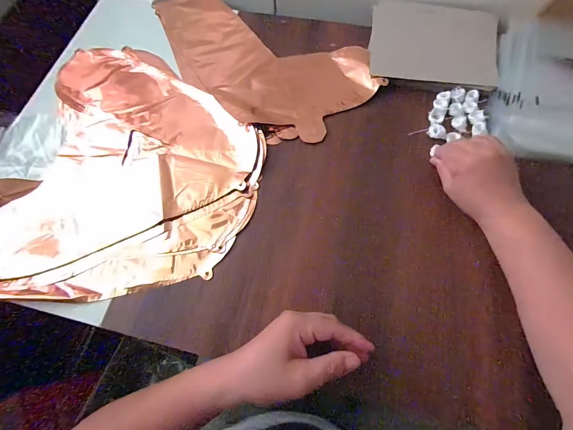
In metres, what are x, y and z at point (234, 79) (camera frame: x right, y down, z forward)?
(-0.084, -0.217, 0.446)

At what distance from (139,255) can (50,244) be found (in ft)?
0.36

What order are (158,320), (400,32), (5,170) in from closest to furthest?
1. (158,320)
2. (5,170)
3. (400,32)

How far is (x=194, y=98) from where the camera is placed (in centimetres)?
43.3

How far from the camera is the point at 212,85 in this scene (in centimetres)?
43.9

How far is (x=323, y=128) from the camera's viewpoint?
0.41 metres

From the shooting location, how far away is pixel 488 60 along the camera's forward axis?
1.535 feet

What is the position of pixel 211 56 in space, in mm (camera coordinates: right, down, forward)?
(-124, -263, 461)

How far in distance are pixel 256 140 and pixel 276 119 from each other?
0.155ft

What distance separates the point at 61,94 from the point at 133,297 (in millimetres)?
348

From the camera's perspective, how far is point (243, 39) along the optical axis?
1.564 ft

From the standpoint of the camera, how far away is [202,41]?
1.531ft

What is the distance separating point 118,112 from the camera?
1.408 ft

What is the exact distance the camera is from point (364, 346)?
25.2 centimetres

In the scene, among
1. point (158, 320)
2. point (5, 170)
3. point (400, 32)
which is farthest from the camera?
point (400, 32)

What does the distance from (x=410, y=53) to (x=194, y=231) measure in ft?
1.55

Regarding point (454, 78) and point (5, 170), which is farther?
point (454, 78)

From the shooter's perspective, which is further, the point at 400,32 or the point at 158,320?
the point at 400,32

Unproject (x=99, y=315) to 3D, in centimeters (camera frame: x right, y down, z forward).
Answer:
(-22.0, 11.8, 32.8)

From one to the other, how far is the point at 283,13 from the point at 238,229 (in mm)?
435

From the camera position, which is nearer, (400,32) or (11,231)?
(11,231)

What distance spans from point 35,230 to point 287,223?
31.5 cm

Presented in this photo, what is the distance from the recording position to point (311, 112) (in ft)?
1.38
